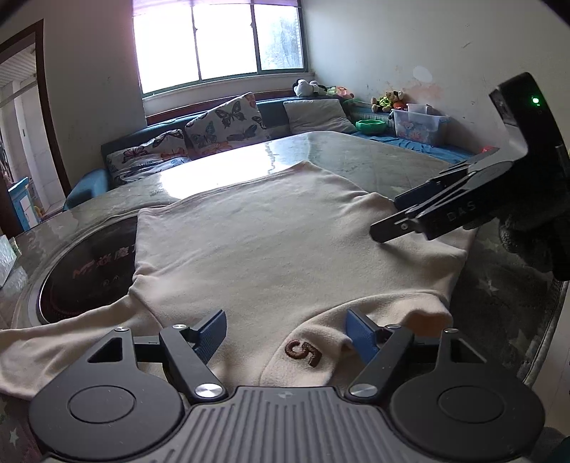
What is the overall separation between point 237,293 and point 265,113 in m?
2.177

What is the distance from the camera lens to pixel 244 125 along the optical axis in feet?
6.138

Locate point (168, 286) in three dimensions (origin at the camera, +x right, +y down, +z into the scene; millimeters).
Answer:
(-99, 30, 204)

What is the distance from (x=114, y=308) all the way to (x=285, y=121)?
7.466 ft

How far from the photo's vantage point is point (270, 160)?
0.504 metres

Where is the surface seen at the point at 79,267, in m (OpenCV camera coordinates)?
(-0.265, 0.021, 0.261)

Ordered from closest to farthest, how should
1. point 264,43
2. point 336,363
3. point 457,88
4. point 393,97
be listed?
1. point 336,363
2. point 457,88
3. point 393,97
4. point 264,43

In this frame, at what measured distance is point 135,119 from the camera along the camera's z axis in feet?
5.301

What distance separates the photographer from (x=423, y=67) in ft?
5.155

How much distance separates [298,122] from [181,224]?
6.917 feet

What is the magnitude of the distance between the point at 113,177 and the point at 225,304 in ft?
5.993

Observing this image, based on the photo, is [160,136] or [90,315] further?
[160,136]

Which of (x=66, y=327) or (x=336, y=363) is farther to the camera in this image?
(x=66, y=327)

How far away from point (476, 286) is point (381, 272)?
87mm

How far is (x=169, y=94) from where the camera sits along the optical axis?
2107 mm

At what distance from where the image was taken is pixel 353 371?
0.433 ft

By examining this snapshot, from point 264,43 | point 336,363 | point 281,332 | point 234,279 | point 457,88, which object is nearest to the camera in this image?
point 336,363

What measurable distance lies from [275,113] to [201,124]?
669 mm

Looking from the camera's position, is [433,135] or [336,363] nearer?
[336,363]

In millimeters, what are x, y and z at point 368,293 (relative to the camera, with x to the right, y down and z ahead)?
(57, 30, 179)

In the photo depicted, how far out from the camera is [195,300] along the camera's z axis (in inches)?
7.37

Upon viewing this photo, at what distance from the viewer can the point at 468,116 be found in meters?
1.464

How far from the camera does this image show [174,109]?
199.2 cm
